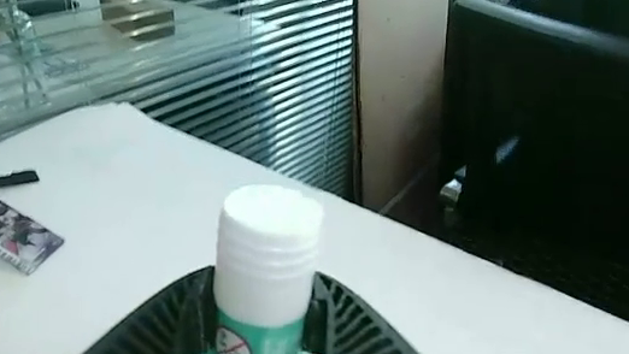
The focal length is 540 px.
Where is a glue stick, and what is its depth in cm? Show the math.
Pixel: (270, 224)
Edge pixels: (217, 305), (304, 317)
Span in pixels = sqrt((304 - 217)^2 + (317 - 305)^2) = 88 px
Real span: about 2.0 cm
Distance from the camera = focal length * real span / span in pixels = 540 * 2.0 / 88 = 12.3 cm
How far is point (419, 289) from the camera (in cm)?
44.9
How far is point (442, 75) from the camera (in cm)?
132.9
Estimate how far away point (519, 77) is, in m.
0.571
